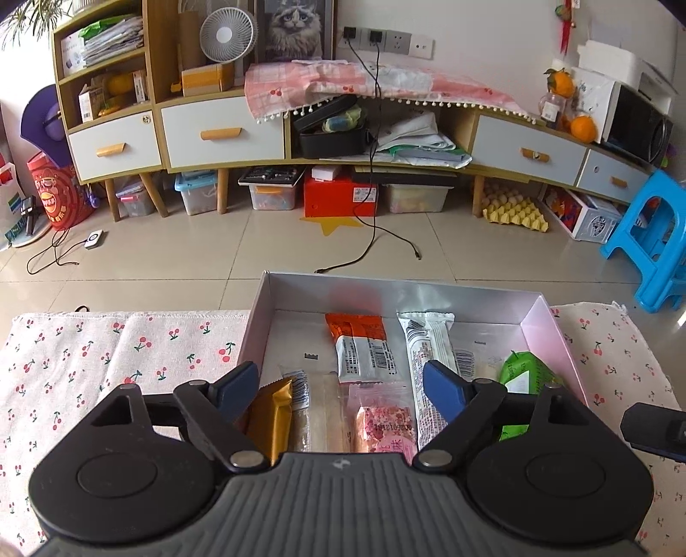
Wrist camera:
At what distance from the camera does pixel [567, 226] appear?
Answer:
Roughly 105.2 centimetres.
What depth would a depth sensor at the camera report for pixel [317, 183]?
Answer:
Roughly 90.0 centimetres.
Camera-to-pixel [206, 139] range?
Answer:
Roughly 77.7 centimetres.
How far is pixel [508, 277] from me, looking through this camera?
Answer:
Roughly 83.7 centimetres.
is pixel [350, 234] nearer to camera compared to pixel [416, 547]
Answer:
No.
